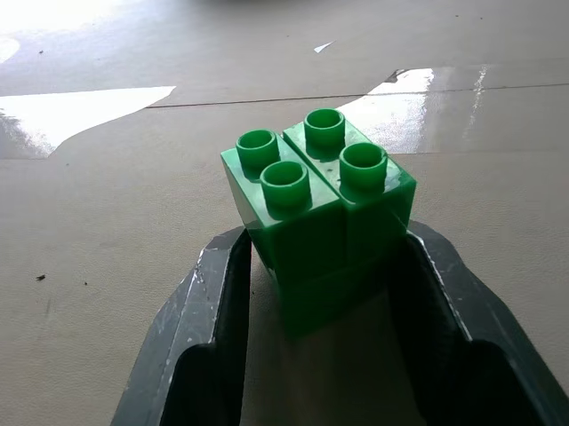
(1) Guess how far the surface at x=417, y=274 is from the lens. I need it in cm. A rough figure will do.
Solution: I'd say 8 cm.
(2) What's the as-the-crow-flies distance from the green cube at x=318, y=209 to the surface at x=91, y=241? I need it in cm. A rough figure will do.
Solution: About 10 cm apart.
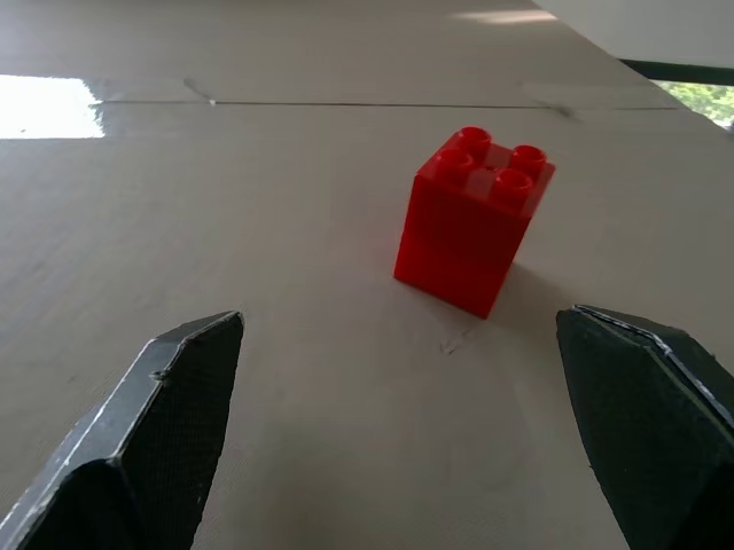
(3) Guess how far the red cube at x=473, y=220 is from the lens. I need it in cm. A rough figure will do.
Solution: I'd say 13 cm.
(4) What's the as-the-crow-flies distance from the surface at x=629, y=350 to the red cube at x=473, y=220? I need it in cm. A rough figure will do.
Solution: About 6 cm apart.
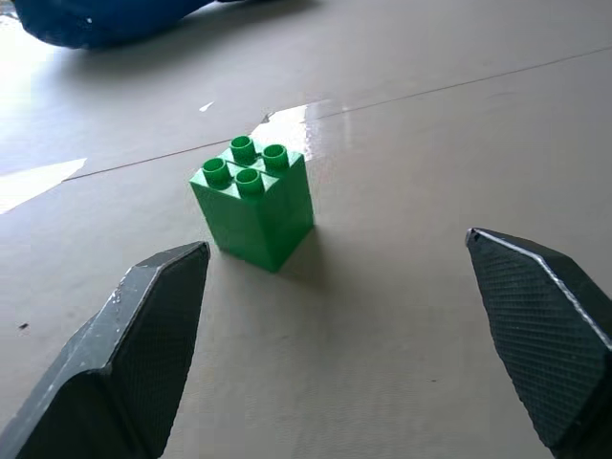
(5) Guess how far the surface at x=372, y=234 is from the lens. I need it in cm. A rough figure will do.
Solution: I'd say 17 cm.
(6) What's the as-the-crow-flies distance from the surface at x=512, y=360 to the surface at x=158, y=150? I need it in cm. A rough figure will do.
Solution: About 25 cm apart.
